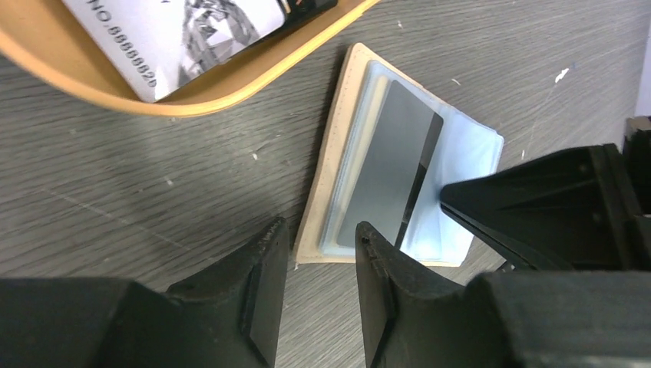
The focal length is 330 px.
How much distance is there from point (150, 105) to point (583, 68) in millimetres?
409

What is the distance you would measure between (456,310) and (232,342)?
0.041 metres

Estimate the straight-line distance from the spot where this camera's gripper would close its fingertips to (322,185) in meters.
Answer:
0.019

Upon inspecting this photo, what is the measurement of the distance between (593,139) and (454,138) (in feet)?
1.023

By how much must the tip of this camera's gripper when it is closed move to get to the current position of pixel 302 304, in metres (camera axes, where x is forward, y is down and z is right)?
(0.019, 0.043, -0.009)

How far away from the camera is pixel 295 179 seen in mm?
152

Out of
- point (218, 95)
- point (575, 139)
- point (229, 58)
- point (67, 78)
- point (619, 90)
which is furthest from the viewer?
point (619, 90)

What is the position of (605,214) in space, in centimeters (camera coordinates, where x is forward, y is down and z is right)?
(13.8, 1.2, 11.8)

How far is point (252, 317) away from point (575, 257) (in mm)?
139

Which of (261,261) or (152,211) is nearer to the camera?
(261,261)

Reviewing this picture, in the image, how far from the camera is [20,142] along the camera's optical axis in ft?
0.307

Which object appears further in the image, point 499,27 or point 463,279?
point 463,279

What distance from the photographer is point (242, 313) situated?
2.66 inches

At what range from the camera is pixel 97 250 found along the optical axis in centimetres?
11.0

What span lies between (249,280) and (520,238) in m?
0.134

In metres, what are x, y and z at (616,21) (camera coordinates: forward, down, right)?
(0.360, -0.180, 0.319)

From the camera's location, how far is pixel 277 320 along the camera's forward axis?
0.117 meters

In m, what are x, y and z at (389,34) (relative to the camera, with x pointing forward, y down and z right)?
(0.168, -0.077, 0.033)

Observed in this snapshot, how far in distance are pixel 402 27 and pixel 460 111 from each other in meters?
0.066

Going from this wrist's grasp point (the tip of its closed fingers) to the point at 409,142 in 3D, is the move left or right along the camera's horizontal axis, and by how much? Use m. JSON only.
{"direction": "right", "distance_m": 0.048}

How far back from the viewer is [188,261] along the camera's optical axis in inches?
5.09

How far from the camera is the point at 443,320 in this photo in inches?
1.81

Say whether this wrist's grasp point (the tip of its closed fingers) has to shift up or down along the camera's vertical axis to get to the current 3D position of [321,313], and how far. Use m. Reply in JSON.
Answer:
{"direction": "down", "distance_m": 0.050}

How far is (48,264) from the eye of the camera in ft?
0.337

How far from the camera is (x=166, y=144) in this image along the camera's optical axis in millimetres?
116

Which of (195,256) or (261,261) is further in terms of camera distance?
(195,256)

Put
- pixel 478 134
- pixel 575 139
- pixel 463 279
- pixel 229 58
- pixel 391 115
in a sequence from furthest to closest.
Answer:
pixel 575 139, pixel 463 279, pixel 478 134, pixel 391 115, pixel 229 58
